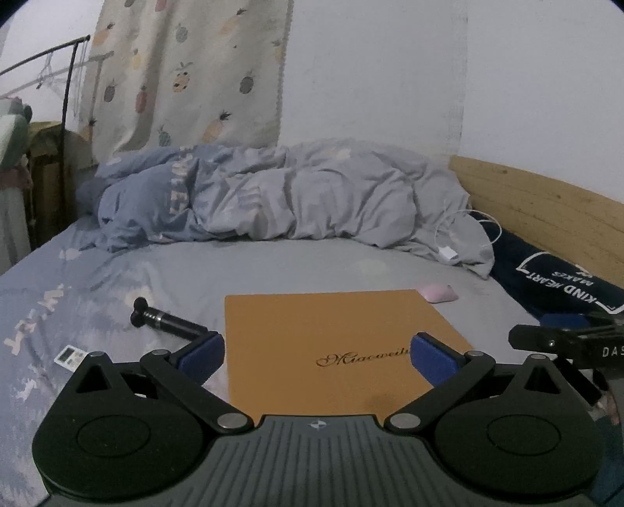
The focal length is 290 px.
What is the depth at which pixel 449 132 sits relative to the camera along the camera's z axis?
1446mm

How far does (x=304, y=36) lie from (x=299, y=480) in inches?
62.64

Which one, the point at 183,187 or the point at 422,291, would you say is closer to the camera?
the point at 422,291

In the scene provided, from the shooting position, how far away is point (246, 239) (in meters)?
0.892

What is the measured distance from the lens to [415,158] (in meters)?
1.250

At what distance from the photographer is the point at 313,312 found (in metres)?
0.359

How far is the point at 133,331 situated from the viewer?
1.385 ft

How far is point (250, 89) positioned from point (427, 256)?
1086 millimetres

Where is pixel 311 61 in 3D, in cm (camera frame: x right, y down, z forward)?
(-4.5, -101.4, 117.1)

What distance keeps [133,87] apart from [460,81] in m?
1.769

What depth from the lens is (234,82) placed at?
1.134 meters

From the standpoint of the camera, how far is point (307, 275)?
0.725 meters

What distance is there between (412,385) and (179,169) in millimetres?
950

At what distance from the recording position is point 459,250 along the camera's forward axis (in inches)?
37.82

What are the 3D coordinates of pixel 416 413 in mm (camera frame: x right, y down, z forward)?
(24, 36, 63)

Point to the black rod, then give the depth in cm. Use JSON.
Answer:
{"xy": [168, 322], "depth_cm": 43.6}

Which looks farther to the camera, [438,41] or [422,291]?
[438,41]
